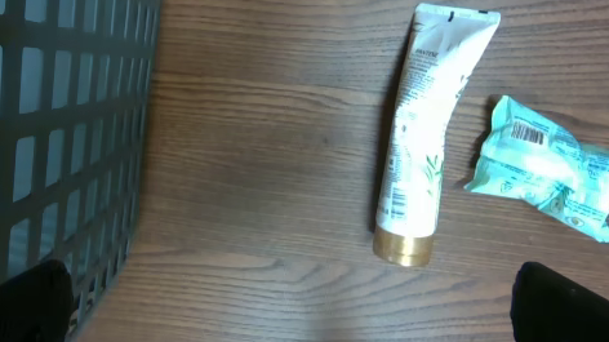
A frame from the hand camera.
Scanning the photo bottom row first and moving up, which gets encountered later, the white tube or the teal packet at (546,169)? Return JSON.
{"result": "the white tube"}
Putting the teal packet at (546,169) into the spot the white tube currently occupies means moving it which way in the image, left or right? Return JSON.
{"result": "left"}
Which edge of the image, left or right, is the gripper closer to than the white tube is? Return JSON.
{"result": "left"}
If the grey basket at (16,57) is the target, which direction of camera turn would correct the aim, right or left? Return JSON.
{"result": "left"}
